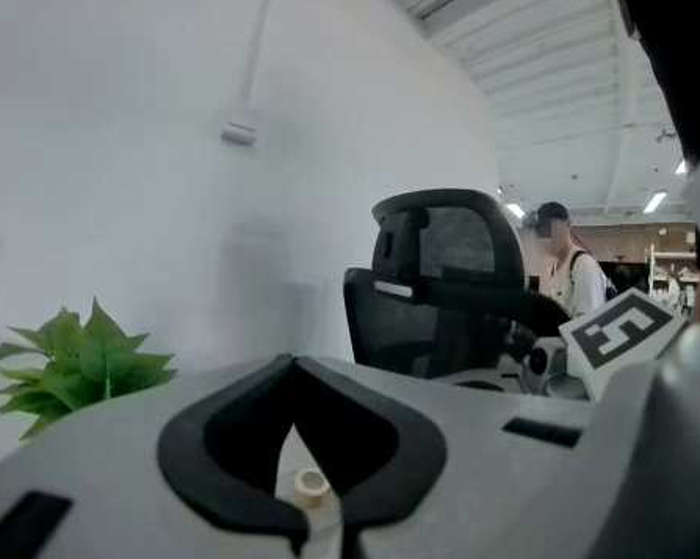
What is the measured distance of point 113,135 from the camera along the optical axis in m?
0.290

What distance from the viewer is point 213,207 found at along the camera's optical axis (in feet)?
1.574

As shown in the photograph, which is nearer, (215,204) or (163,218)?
(163,218)

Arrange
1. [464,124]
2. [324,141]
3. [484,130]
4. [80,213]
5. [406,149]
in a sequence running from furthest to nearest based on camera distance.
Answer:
[484,130] → [464,124] → [406,149] → [324,141] → [80,213]

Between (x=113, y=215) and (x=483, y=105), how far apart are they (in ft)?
8.001

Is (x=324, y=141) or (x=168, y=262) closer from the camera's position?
(x=168, y=262)

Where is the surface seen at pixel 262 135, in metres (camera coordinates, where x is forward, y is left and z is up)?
(0.525, 0.222, 0.386)

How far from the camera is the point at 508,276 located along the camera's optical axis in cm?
33.8

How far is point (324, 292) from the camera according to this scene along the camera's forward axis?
2.418 feet

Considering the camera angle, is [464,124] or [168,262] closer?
[168,262]

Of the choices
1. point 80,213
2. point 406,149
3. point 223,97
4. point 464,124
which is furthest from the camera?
point 464,124

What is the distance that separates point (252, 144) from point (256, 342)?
1.769 feet

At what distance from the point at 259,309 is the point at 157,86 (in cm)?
63.9

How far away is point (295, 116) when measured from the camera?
575 millimetres

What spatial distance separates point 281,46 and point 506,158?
4.056 meters

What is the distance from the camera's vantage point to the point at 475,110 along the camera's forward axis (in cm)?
146.4

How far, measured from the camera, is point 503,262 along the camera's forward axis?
342 mm

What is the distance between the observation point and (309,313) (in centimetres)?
71.2

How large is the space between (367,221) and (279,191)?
341 millimetres

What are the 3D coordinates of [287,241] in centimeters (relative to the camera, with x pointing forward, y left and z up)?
(62.6, 17.1, 10.3)

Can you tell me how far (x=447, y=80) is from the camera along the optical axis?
3.839 feet

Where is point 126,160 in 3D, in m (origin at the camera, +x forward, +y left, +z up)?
(0.324, 0.480, 0.252)

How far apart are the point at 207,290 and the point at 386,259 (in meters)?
0.420
